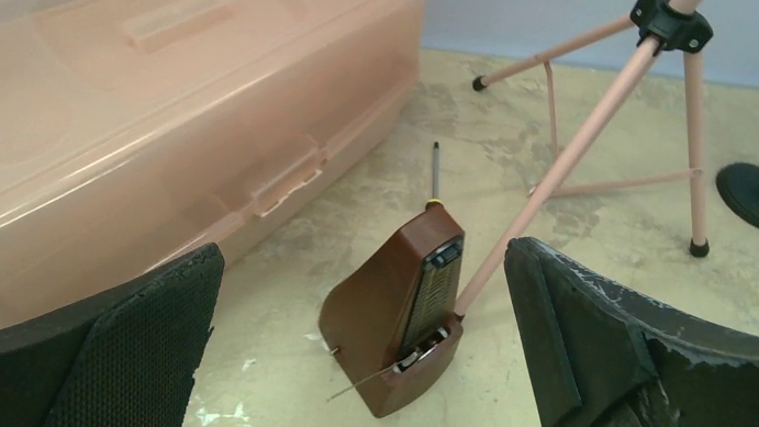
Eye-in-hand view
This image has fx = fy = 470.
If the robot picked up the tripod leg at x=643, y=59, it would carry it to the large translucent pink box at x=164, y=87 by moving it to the left in the frame.
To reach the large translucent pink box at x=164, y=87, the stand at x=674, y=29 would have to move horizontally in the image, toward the left.
